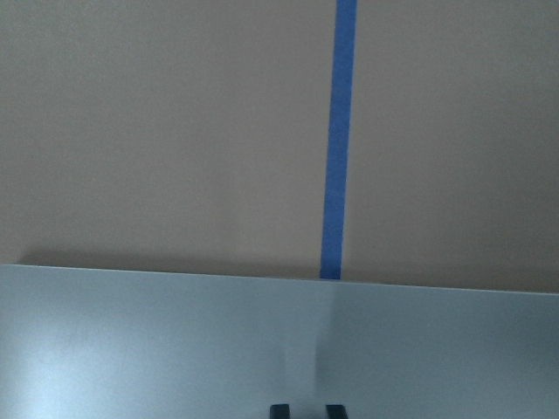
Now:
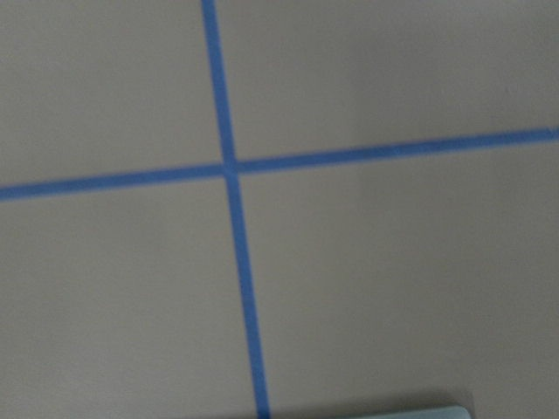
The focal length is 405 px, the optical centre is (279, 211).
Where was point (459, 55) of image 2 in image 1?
out of view
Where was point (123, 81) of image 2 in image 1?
out of view
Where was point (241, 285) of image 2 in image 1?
[333, 78]
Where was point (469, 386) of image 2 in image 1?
out of view
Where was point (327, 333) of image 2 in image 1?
[447, 171]
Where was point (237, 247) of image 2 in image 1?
[336, 21]
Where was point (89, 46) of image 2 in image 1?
out of view
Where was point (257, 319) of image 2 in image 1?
[348, 131]
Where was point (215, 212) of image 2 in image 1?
out of view
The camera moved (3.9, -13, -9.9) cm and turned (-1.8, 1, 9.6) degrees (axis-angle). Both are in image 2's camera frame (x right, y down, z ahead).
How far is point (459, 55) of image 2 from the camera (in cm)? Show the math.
Same point in image 1: out of view, so can't triangulate
Depth ≈ 29.4 cm
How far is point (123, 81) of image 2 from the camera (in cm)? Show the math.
Same point in image 1: out of view, so can't triangulate
Depth ≈ 29.2 cm
